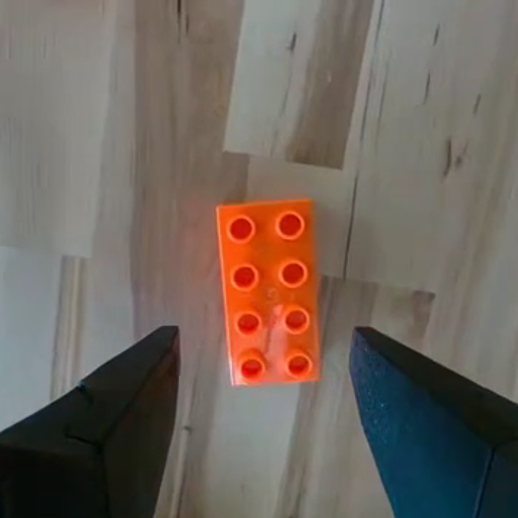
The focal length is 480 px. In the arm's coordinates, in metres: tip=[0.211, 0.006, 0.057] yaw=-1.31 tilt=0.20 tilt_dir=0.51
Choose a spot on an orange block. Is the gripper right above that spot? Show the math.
Orange block: pixel (266, 228)
Going straight down, the gripper lands at: (267, 301)
Gap right in the image ≈ -0.001 m
Gap up in the image ≈ 0.025 m
Image right, in the arm's axes = (cos(yaw), sin(yaw)) = (cos(-1.31), sin(-1.31)) = (0.258, -0.966)
Image up, in the arm's axes = (-sin(yaw), cos(yaw)) = (0.966, 0.258)
Move = gap right × image right + gap up × image up = -0.001 × (0.258, -0.966) + 0.025 × (0.966, 0.258) = (0.024, 0.007) m
Goal = tip + move = (0.211, 0.006) + (0.024, 0.007) = (0.235, 0.013) m
Distance to move = √(0.024² + 0.007²) = 0.025 m
Lined up (within 0.02 m)? 0.025 ≥ 0.02, so no
